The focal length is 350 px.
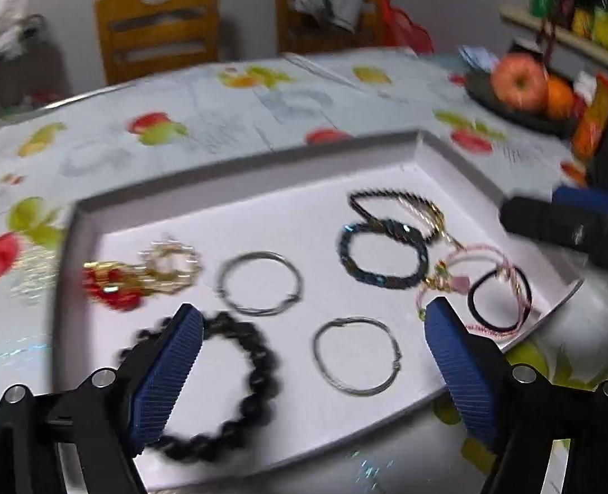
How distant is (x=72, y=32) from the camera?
81.1cm

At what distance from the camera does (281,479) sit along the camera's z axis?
0.13 metres

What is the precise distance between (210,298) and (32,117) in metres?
0.47

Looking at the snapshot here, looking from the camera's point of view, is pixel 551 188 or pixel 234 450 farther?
pixel 551 188

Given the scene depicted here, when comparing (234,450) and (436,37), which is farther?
(436,37)

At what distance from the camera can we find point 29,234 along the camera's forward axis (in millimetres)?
228

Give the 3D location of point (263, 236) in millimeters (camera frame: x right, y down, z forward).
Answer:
(-28, -7, 235)

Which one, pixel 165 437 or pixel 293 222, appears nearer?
pixel 165 437

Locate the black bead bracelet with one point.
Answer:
(254, 385)

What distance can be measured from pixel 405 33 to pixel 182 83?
3.050 ft

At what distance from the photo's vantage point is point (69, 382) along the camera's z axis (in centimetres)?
13.5

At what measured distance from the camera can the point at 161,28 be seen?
2.833 feet

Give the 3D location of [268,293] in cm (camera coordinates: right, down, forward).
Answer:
(-2.1, 2.8, 20.3)

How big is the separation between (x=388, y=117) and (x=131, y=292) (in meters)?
0.34

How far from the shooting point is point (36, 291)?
192 mm

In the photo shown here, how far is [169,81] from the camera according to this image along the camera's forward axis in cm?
44.8

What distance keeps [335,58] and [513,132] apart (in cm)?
32.5

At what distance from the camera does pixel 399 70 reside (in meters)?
0.51
